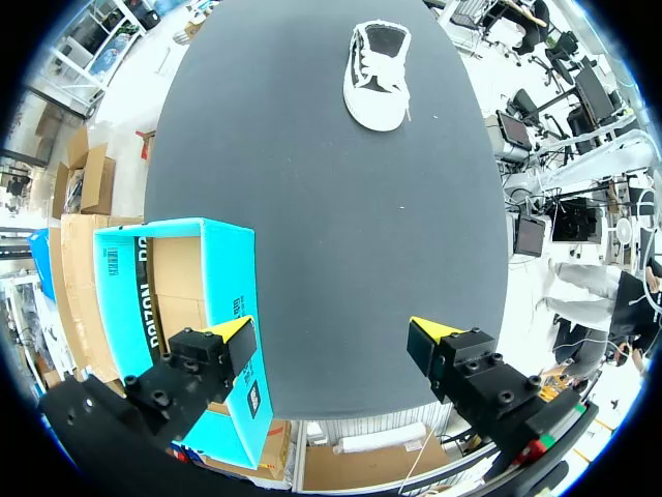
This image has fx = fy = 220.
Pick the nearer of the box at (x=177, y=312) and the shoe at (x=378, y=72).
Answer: The shoe
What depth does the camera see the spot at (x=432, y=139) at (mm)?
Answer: ~319 millimetres
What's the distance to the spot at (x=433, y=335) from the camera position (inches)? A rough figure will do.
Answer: ~3 inches
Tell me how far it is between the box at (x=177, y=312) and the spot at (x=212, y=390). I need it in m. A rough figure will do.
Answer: ~0.34 metres
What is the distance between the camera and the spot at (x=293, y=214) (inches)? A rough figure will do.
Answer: ~12 inches
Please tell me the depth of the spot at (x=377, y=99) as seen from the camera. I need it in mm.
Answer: ~267 millimetres
